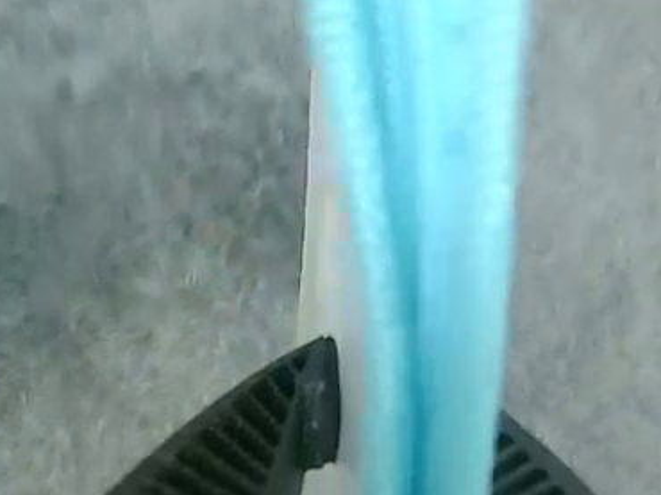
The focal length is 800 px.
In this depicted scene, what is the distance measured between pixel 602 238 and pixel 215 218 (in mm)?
200

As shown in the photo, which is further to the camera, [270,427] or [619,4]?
[619,4]

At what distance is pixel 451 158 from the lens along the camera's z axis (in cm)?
9.5

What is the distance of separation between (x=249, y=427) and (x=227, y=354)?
22.1 centimetres

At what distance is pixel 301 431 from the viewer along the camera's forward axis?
0.120 metres

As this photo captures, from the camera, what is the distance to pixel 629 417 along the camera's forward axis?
394 millimetres

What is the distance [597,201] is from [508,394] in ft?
0.377

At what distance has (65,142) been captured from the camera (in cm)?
32.2

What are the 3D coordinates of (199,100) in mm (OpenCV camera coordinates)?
(-54, -61, 342)

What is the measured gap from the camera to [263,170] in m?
0.347

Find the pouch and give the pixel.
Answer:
[408,79]

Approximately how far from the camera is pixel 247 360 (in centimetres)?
33.3

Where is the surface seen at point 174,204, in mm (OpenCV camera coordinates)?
(-62, -17, 333)

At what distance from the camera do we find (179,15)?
34.4cm

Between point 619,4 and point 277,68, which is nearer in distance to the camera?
point 277,68

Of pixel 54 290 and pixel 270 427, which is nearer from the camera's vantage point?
pixel 270 427

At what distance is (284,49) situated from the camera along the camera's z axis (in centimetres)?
35.9

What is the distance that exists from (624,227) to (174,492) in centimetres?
36.0
